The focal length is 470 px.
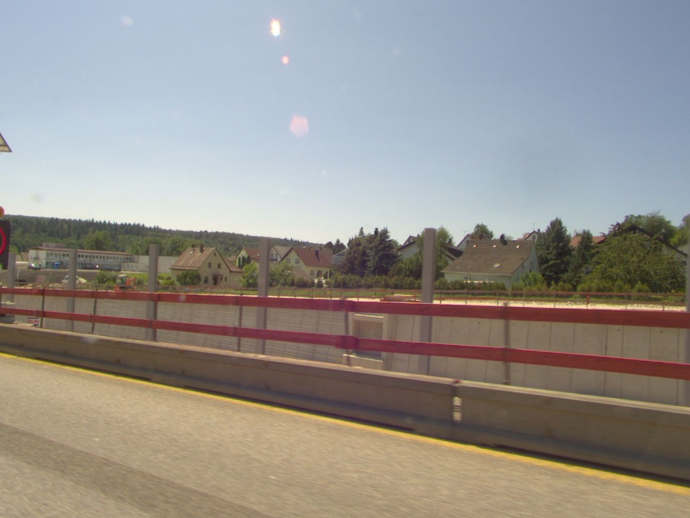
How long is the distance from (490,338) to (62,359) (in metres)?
27.5

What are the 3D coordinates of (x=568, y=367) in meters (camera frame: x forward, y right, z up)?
(28.56, 13.36, -6.26)

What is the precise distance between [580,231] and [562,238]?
4.96 metres

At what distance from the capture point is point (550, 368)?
95.2 feet

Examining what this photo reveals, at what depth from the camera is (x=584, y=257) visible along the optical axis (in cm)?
6689

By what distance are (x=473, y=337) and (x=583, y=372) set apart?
21.7 ft

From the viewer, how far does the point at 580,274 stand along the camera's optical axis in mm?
66765

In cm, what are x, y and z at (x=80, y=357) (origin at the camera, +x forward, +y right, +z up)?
(759, -437, -157)

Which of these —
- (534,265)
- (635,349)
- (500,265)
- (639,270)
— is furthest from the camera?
(534,265)

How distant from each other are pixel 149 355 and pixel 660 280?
57712 millimetres

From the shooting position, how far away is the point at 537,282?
59.1 metres

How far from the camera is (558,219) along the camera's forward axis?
73.3 metres

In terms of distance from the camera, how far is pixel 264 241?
1356 cm

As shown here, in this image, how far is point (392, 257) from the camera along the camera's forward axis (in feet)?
262

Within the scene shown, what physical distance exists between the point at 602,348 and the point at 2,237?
29.8 m

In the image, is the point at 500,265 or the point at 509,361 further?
the point at 500,265

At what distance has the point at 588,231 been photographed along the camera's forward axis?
6717cm

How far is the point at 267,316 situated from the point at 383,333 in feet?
69.9

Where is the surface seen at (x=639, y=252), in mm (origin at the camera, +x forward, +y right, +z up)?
(54300, 33159, 650)

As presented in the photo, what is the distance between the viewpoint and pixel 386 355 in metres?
33.8

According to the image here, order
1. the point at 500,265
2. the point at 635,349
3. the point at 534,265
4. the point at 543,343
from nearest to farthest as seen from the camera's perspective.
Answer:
1. the point at 635,349
2. the point at 543,343
3. the point at 500,265
4. the point at 534,265

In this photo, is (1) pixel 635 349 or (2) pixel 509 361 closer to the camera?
(1) pixel 635 349

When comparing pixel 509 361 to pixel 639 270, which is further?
pixel 639 270
